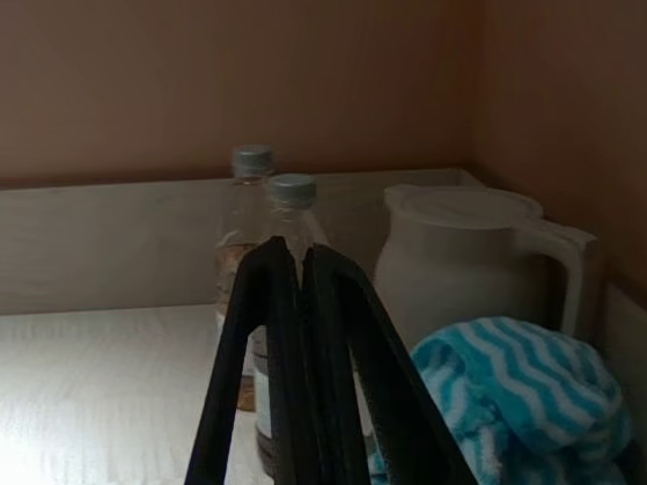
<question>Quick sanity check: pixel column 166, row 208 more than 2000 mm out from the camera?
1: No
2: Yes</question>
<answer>1</answer>
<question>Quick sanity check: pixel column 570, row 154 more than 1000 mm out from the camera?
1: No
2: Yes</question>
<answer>1</answer>
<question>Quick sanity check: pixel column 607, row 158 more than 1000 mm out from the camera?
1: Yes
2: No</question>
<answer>2</answer>
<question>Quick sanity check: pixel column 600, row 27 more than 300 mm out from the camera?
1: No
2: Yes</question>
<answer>2</answer>
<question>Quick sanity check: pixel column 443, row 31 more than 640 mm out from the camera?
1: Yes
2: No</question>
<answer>1</answer>
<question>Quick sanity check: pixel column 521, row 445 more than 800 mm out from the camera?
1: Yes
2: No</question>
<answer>2</answer>
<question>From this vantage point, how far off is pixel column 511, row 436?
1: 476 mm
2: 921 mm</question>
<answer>1</answer>
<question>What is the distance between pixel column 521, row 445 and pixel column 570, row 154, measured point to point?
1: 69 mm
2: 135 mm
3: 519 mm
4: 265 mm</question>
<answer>4</answer>
